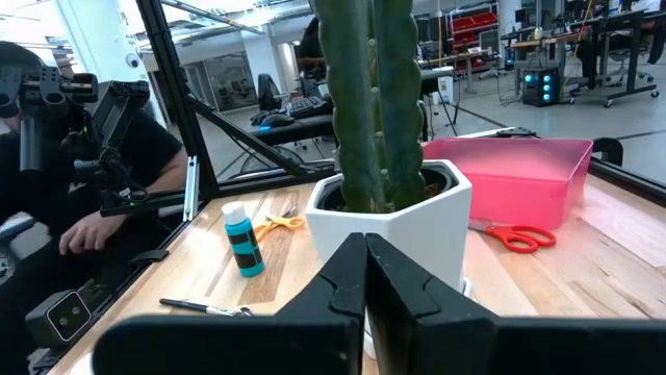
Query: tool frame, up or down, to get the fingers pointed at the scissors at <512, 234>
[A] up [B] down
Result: B
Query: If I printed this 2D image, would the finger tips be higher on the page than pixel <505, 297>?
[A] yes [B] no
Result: A
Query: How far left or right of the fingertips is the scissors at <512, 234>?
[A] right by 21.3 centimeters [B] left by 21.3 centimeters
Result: A
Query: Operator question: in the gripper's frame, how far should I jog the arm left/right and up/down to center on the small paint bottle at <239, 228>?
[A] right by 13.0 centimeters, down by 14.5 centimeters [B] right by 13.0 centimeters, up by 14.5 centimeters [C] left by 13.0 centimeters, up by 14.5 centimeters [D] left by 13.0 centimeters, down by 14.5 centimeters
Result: D
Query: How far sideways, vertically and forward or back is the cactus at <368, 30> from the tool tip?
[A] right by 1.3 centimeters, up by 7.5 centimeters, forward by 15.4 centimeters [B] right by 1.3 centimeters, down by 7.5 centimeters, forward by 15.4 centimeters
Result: A
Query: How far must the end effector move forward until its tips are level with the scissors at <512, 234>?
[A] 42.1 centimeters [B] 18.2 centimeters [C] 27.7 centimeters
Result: C
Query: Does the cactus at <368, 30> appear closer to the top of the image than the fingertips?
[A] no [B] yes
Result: B
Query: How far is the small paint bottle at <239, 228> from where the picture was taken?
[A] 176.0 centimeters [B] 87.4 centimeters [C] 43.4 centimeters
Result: C
